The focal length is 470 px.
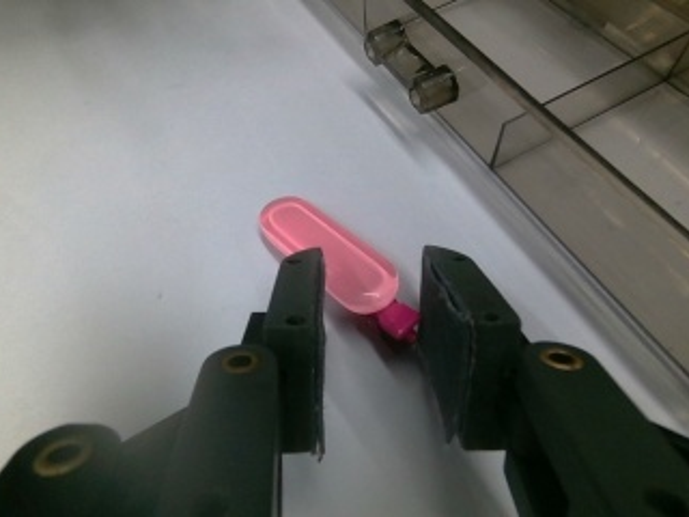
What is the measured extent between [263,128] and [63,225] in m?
0.07

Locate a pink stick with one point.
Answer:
(330,253)

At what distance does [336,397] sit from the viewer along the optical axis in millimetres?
106

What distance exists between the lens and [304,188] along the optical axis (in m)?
0.14

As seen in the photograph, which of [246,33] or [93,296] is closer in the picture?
[93,296]

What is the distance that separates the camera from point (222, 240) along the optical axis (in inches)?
5.09

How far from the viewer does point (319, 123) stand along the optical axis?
0.15 meters

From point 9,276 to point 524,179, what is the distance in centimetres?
14.7

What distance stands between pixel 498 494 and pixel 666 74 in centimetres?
13.8

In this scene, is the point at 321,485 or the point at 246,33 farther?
the point at 246,33

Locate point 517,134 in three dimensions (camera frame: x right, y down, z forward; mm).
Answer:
(52, -37, 141)

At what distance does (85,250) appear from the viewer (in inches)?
5.14

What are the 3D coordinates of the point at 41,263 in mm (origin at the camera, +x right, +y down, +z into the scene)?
(-86, 2, 129)

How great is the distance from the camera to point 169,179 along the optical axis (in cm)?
14.2

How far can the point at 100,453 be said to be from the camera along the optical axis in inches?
2.18

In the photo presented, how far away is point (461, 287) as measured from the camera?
0.257ft

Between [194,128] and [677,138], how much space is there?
0.15m
